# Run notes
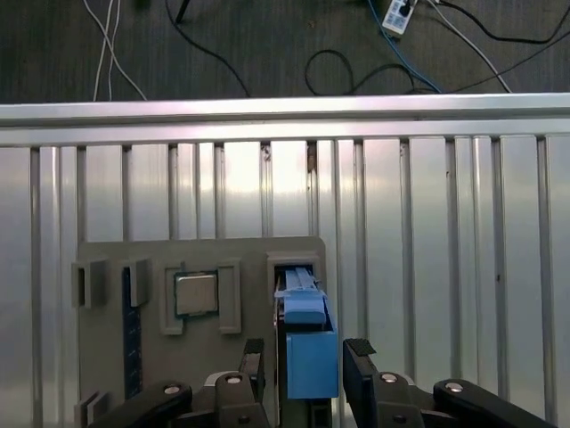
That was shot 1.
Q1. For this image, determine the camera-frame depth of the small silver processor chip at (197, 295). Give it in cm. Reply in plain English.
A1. Measured from the camera, the small silver processor chip at (197, 295) is 28.3 cm away.

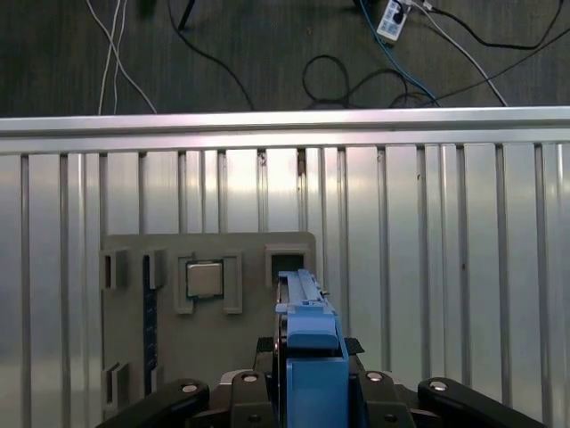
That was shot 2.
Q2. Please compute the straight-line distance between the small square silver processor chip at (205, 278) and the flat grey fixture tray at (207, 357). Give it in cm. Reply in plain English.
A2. Between the small square silver processor chip at (205, 278) and the flat grey fixture tray at (207, 357), the distance is 7.9 cm.

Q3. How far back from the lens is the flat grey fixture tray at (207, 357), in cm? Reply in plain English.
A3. The flat grey fixture tray at (207, 357) is at a depth of 34.1 cm.

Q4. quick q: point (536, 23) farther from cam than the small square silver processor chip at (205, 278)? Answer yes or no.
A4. Yes.

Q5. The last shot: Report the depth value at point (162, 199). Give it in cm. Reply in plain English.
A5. From where the picture was taken, point (162, 199) is about 35.4 cm away.

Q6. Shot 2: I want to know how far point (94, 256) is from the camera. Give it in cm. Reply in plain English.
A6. The depth at point (94, 256) is 35.3 cm.

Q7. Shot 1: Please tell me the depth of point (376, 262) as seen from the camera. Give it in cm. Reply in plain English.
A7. The distance from the camera to point (376, 262) comes out to 30.2 cm.

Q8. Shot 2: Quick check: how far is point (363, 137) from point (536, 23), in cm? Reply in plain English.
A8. The distance separating point (363, 137) and point (536, 23) is roughly 132.1 cm.

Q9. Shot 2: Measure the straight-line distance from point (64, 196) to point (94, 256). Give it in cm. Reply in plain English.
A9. Between point (64, 196) and point (94, 256), the distance is 6.9 cm.

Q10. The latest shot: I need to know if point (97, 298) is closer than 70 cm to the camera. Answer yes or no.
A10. Yes.

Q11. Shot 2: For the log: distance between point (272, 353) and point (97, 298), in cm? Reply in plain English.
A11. A string stretched from point (272, 353) to point (97, 298) would measure 28.0 cm.

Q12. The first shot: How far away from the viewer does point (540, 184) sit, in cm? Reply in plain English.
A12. The distance from the camera to point (540, 184) comes out to 30.6 cm.

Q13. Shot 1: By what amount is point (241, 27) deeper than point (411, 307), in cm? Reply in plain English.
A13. Point (241, 27) is farther from the camera than point (411, 307) by 85.5 cm.

